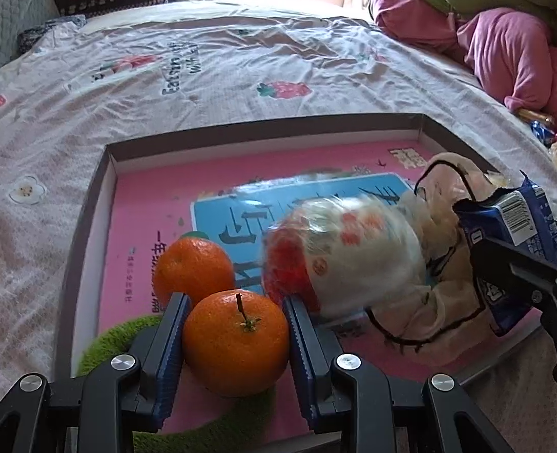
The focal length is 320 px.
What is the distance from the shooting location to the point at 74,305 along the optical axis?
0.408ft

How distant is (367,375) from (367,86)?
435mm

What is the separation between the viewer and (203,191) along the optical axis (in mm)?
225

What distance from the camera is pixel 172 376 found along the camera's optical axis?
0.265ft

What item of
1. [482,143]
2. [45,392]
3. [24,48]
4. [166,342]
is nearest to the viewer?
[45,392]

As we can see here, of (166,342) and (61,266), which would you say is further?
(61,266)

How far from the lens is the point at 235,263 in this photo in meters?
0.178

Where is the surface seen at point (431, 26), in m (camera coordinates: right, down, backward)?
(0.457, -0.554, -0.693)

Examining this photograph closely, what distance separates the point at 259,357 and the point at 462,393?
2.40 inches

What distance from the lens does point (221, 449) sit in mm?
88

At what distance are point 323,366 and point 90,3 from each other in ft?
6.242

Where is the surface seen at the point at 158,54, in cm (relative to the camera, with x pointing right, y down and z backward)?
(-20.3, -30.3, -46.5)

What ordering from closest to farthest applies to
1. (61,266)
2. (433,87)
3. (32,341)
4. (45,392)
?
(45,392), (32,341), (61,266), (433,87)

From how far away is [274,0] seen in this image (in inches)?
89.15

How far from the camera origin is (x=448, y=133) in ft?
0.867

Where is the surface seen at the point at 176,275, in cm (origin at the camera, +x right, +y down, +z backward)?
(-4.5, 2.2, -13.5)

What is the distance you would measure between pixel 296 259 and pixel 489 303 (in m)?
0.093

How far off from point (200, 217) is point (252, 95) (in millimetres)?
217

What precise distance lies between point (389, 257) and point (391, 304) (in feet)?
0.074

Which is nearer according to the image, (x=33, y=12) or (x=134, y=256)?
(x=134, y=256)

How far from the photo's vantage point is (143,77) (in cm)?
38.3

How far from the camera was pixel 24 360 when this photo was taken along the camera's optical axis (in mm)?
116
